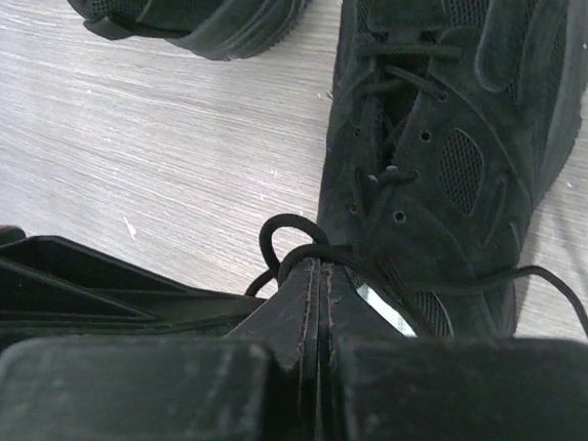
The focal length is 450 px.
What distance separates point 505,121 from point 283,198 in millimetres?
173

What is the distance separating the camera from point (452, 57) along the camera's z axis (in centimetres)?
15.1

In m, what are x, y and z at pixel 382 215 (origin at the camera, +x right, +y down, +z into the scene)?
(0.031, -0.002, 0.152)

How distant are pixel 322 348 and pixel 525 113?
131 mm

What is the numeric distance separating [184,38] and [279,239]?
14.5 centimetres

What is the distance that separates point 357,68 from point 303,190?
0.417ft

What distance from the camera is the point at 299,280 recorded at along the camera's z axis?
0.12m

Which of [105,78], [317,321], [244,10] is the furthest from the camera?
[105,78]

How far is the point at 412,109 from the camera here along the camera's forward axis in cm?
15.5

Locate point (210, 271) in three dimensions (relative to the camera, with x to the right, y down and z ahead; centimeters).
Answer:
(-6.8, 4.2, 37.2)

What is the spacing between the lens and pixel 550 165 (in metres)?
0.18

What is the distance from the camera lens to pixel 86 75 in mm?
399

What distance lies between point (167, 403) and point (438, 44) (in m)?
0.15

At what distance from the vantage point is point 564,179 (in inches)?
7.88

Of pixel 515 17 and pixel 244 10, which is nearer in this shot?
pixel 515 17

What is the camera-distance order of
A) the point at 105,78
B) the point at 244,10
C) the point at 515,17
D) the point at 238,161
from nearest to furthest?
the point at 515,17 → the point at 244,10 → the point at 238,161 → the point at 105,78

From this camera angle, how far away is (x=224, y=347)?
1.38 inches

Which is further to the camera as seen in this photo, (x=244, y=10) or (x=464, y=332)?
(x=244, y=10)

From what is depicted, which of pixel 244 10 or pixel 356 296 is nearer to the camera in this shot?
pixel 356 296

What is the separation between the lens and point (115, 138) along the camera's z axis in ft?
1.31

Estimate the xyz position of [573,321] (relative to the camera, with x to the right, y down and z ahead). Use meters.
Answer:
(0.143, 0.052, 0.215)

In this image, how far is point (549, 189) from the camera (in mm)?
205

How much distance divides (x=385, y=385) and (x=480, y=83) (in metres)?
0.15
